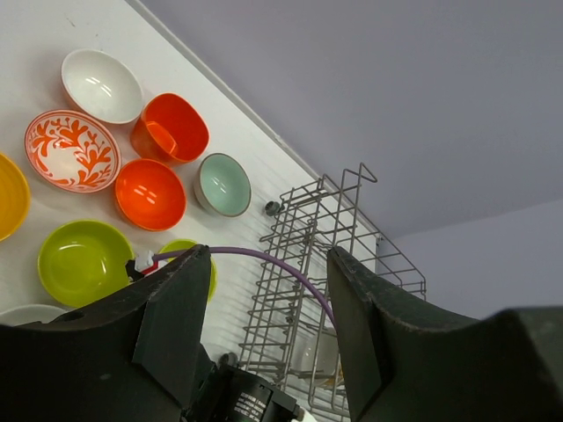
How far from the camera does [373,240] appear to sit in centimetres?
112.5

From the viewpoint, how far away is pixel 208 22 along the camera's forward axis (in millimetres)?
685

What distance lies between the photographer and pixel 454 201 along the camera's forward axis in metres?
0.975

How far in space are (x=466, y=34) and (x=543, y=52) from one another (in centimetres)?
14.1

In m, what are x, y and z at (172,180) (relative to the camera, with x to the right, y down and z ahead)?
(-0.177, -0.056, 0.550)

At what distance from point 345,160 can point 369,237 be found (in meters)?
0.302

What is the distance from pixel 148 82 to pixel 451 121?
2.100 ft

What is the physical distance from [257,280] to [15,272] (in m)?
0.398

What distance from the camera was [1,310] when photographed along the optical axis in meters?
0.387

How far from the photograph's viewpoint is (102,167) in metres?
0.490

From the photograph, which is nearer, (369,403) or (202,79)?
(369,403)

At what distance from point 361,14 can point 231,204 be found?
42.0 cm

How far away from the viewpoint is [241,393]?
0.304 m

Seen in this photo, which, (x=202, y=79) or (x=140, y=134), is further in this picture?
(x=202, y=79)

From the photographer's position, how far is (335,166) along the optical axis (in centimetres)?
95.5

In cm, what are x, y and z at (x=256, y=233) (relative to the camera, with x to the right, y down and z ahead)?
(-5.8, 3.7, 72.8)

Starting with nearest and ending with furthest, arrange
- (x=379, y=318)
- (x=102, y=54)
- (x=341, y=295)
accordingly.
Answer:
1. (x=379, y=318)
2. (x=341, y=295)
3. (x=102, y=54)

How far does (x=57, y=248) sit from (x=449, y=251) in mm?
979

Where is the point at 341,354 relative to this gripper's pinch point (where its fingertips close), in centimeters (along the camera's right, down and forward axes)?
(2.6, 3.3, -2.7)

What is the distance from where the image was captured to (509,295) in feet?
2.791

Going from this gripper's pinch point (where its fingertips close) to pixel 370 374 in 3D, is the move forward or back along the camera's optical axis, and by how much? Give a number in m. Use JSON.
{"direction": "back", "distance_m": 0.067}

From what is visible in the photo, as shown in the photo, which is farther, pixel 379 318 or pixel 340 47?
pixel 340 47

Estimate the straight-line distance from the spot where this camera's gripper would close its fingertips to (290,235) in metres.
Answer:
0.642

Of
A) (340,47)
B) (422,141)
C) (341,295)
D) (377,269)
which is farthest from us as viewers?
(377,269)

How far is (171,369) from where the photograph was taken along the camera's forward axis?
97 millimetres

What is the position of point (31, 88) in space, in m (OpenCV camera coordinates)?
(-0.349, -0.176, 0.471)

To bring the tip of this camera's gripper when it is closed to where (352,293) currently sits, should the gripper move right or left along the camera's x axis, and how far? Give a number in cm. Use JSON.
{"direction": "right", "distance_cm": 2.6}
